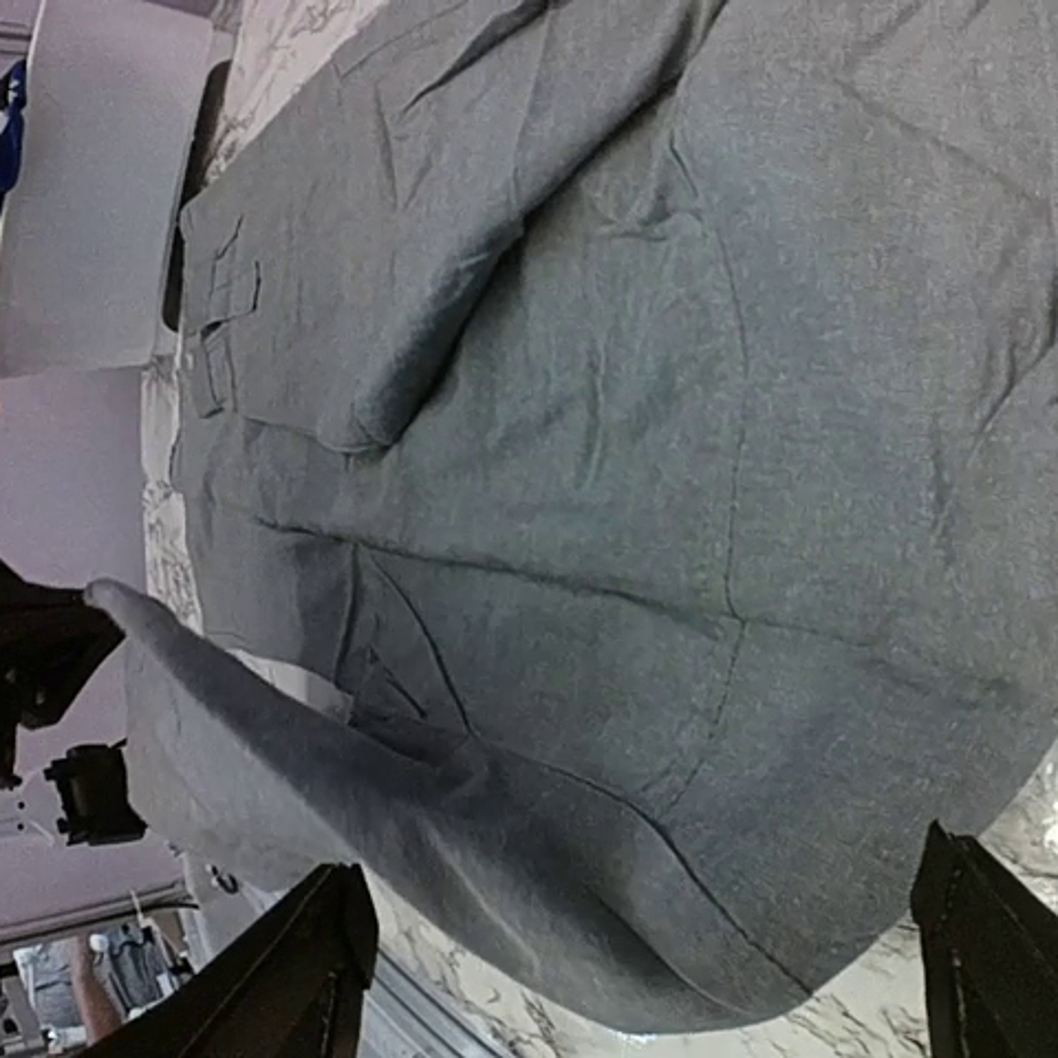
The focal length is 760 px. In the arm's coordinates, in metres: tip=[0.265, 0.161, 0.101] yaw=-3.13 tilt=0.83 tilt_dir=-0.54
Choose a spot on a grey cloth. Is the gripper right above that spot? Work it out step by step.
Grey cloth: pixel (662, 362)
Going straight down, the gripper lands at: (889, 742)
Gap right in the image ≈ -0.068 m
Gap up in the image ≈ 0.089 m
Image right, in the arm's axes = (cos(yaw), sin(yaw)) = (cos(-3.13), sin(-3.13)) = (-1.000, -0.012)
Image up, in the arm's axes = (-sin(yaw), cos(yaw)) = (0.012, -1.000)
Move = gap right · image right + gap up · image up = -0.068 · (-1.000, -0.012) + 0.089 · (0.012, -1.000) = (0.069, -0.088) m
Goal = tip + move = (0.265, 0.161) + (0.069, -0.088) = (0.334, 0.073) m
Length of the move = √(0.069² + (-0.088)²) = 0.112 m
Lined up (within 0.02 m)? 0.112 ≥ 0.02, so no
